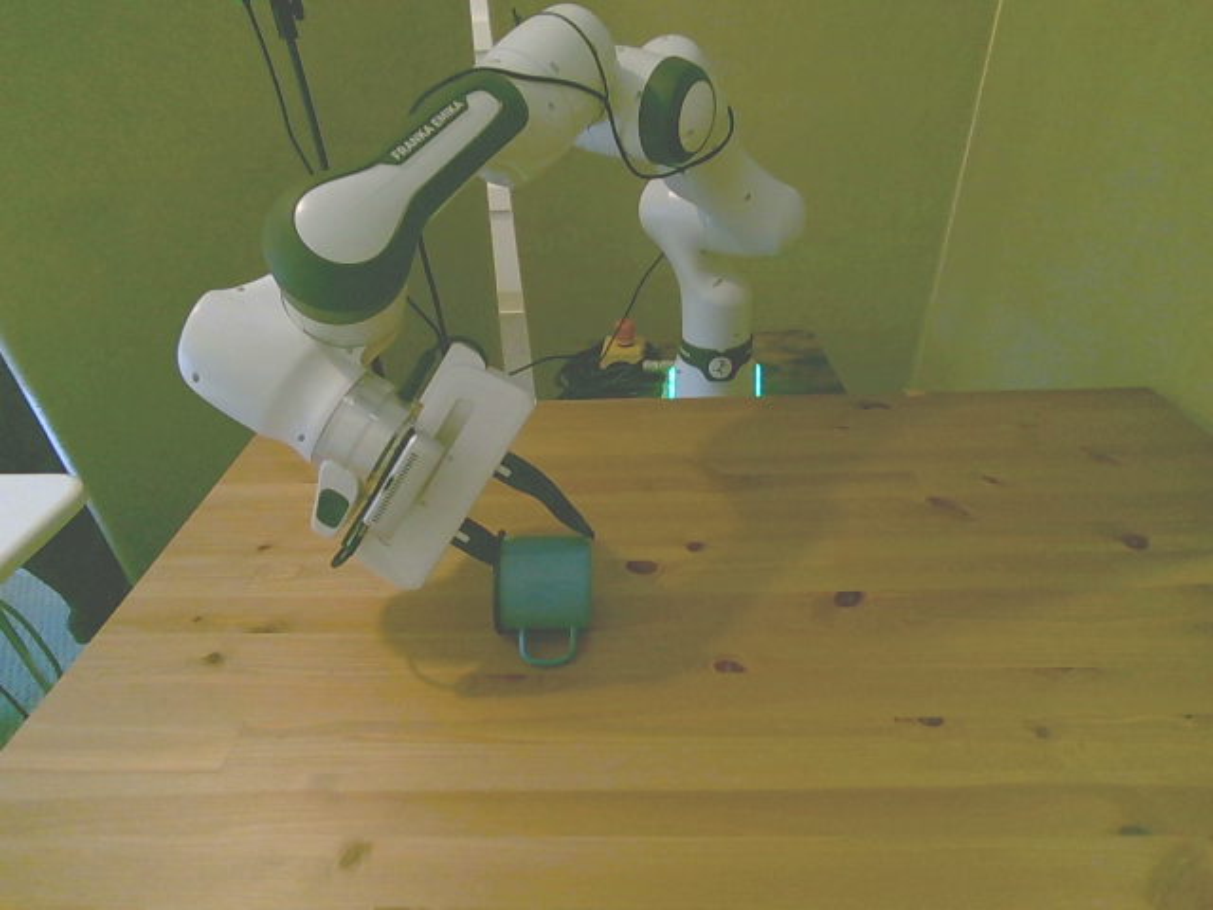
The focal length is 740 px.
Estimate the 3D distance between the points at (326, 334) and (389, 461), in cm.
10.7
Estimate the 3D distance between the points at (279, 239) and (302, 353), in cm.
9.1
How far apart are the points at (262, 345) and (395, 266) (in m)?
0.12
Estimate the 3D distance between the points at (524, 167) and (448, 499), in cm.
31.3
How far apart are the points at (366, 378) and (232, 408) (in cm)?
9.9
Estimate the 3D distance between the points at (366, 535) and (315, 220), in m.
0.25
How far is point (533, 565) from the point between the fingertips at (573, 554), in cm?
3.5
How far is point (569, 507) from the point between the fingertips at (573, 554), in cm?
4.3
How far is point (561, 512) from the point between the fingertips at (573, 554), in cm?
4.4
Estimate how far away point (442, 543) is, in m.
0.61
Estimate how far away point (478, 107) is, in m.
0.58
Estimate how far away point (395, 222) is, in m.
0.51
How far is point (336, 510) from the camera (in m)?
0.58
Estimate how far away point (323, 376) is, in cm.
55.5
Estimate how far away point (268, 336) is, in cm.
54.6
